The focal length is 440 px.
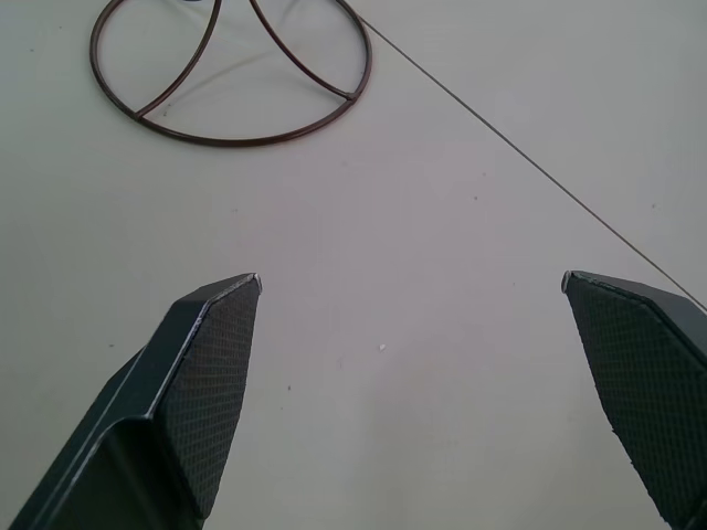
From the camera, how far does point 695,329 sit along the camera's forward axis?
0.067 metres

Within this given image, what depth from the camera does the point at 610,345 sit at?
0.083 metres

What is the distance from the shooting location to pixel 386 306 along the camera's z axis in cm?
19.5

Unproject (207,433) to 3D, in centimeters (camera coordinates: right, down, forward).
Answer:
(-2.3, 2.7, 7.0)

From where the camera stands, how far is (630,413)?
0.254 feet

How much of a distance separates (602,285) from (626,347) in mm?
15

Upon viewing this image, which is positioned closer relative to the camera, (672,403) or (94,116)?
(672,403)

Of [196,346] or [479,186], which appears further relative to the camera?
[479,186]

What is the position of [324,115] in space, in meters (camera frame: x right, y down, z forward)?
(-0.013, -0.086, 0.250)

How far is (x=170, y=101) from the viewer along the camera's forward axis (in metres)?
0.240

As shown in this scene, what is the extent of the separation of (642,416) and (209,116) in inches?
9.18

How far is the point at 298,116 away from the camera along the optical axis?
9.69 inches

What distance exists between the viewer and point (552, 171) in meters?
0.265

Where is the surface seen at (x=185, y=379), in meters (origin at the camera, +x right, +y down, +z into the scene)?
(-0.024, 0.017, 0.065)

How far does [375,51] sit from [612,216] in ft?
0.594

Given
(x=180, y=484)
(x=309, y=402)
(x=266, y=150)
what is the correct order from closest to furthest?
(x=180, y=484) < (x=309, y=402) < (x=266, y=150)

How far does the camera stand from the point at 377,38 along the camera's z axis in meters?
0.291

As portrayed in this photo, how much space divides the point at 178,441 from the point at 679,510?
76mm

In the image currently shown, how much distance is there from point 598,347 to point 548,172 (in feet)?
0.666

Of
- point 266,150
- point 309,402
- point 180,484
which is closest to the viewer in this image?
point 180,484

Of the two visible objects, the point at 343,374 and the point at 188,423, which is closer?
the point at 188,423

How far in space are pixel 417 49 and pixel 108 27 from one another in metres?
0.194

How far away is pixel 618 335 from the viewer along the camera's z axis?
0.264 feet
